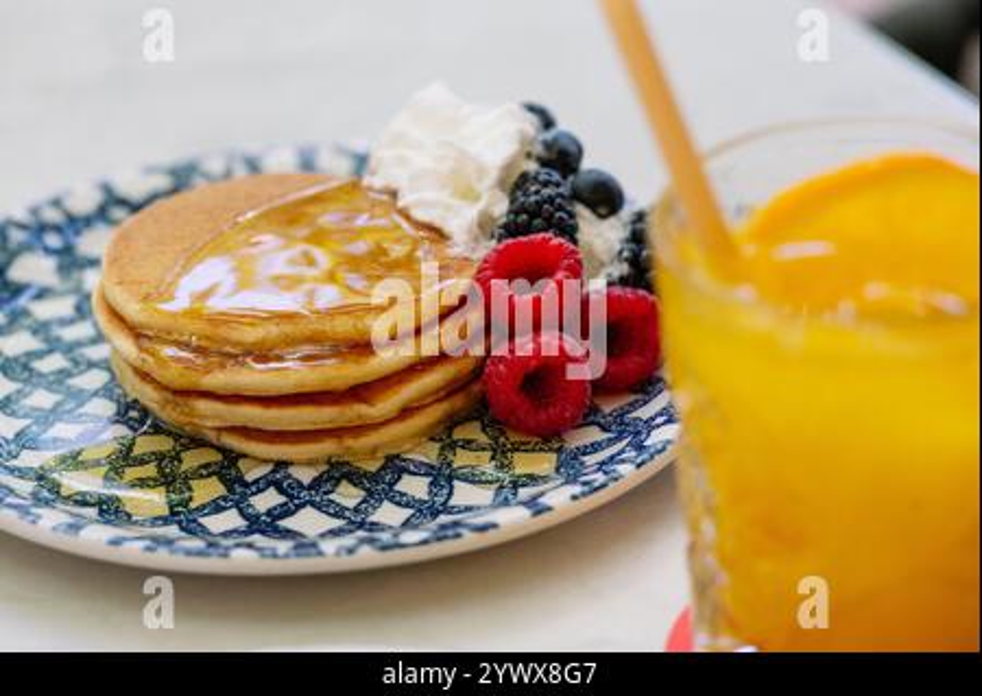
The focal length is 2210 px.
Say the depth of the stack of pancakes. In cm, please.
Answer:
About 55.8 centimetres
How far are the raspberry at (533, 271) and the pancake at (273, 262) from each other in cm?
Answer:
About 6.9 centimetres
Checking: how far is the blackberry at (540, 208) from my camera right now in cm?
Answer:
About 59.2 centimetres
Is the distance from the camera to point (926, 459) smaller than the distance from the camera to the whipped cream dollop? Yes or no?
Answer:
Yes
Estimate depth: point (858, 435). In cm, please.
Answer:
About 42.4 centimetres
Compute the depth of the pancake at (273, 262) in camera coordinates. In cm, please.
Answer:
About 58.5 centimetres
